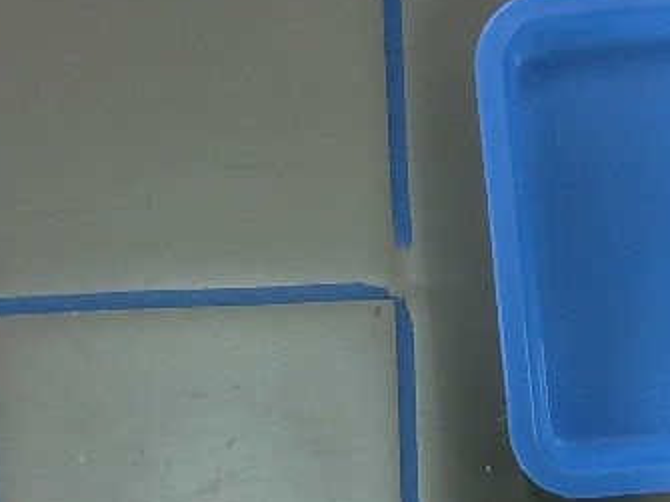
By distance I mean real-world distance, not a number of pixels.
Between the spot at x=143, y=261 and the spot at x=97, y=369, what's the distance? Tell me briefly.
Roughly 6.6 centimetres in a straight line.
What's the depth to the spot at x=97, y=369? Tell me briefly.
I'd say 52.7 centimetres.
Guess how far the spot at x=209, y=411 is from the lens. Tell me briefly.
Its depth is about 52.1 centimetres.
